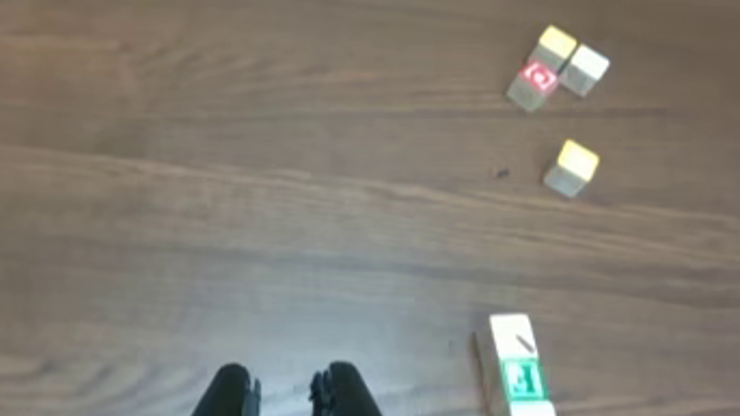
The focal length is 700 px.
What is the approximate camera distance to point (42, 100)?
0.527 metres

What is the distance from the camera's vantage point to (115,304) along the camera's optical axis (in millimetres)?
468

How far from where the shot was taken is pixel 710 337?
592mm

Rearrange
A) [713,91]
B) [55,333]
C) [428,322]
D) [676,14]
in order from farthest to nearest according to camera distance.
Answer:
[676,14], [713,91], [428,322], [55,333]

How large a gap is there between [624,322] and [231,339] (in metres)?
0.304

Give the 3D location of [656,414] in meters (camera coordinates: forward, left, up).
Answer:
(0.545, -0.203, -0.147)

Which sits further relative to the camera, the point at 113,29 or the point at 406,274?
the point at 113,29

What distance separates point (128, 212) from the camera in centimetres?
50.3

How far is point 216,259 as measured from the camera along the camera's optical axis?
19.89 inches

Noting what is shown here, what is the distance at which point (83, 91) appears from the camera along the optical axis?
542 mm

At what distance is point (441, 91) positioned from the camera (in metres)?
0.647

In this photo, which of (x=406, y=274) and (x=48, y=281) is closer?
(x=48, y=281)

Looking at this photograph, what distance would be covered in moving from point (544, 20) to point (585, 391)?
1.244 feet

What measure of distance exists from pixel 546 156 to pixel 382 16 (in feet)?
0.664

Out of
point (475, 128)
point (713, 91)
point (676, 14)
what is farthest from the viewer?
point (676, 14)

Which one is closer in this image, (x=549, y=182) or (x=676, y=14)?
(x=549, y=182)

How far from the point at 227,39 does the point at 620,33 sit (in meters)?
0.413

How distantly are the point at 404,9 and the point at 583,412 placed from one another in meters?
0.393

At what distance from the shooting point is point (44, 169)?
0.500 metres

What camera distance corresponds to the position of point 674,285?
0.608m

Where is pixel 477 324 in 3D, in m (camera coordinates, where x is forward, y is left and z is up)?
(0.541, -0.077, -0.085)

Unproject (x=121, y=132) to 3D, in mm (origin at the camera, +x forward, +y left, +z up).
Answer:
(533, 197, 60)

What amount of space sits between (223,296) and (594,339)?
0.281 meters
